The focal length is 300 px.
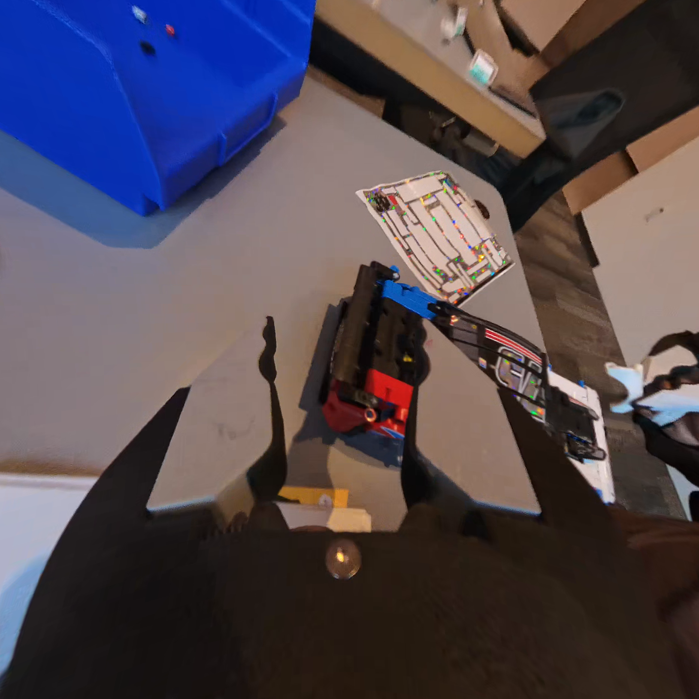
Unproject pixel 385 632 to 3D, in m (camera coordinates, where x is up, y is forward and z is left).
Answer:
(-0.039, 0.042, -0.005)

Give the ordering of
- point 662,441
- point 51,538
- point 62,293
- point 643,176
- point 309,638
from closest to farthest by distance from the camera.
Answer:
point 309,638, point 51,538, point 62,293, point 662,441, point 643,176

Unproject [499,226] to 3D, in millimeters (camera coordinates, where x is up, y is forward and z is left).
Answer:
(182, 445, -221)

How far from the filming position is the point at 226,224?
0.746 ft

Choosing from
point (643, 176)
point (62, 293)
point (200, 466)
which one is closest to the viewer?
point (200, 466)

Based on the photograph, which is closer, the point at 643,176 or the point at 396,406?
the point at 396,406

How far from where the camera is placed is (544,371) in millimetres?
231

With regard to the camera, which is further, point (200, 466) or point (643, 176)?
point (643, 176)

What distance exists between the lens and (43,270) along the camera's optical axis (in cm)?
16.2

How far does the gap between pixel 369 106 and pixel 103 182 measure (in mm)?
375

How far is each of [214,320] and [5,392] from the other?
100mm

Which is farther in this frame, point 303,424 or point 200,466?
point 303,424

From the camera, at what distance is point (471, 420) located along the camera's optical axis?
81 mm

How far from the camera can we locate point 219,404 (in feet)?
0.28

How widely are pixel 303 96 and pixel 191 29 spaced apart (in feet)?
0.37

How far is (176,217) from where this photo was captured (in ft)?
0.69

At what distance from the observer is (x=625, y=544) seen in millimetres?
56

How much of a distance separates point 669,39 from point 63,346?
1.37m

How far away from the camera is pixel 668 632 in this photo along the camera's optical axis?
0.900 feet

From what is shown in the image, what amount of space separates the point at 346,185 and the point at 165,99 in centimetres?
16.5

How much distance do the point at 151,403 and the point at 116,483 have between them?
0.12 metres

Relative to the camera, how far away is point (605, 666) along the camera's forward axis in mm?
40

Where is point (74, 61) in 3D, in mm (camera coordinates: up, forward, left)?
(115, 118, 110)
